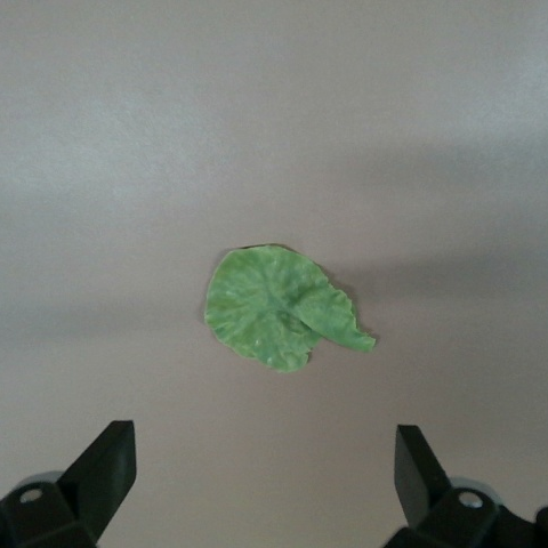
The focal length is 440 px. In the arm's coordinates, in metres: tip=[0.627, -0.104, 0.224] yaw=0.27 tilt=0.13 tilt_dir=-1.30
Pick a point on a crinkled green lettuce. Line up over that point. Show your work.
Crinkled green lettuce: pixel (277, 308)
Going straight down, the gripper lands at: (281, 297)
Gap right in the image ≈ -0.004 m
Gap up in the image ≈ -0.010 m
Image right, in the arm's axes = (cos(yaw), sin(yaw)) = (cos(0.27), sin(0.27)) = (0.964, 0.267)
Image up, in the arm's axes = (-sin(yaw), cos(yaw)) = (-0.267, 0.964)
Move = gap right * image right + gap up * image up = -0.004 * (0.964, 0.267) + (-0.010) * (-0.267, 0.964) = (-0.001, -0.011) m
Target = tip + move = (0.627, -0.104) + (-0.001, -0.011) = (0.626, -0.115) m
Distance to move = sqrt((-0.001)^2 + (-0.011)^2) = 0.011 m
Already lined up (within 0.02 m)? 0.011 < 0.02, so yes
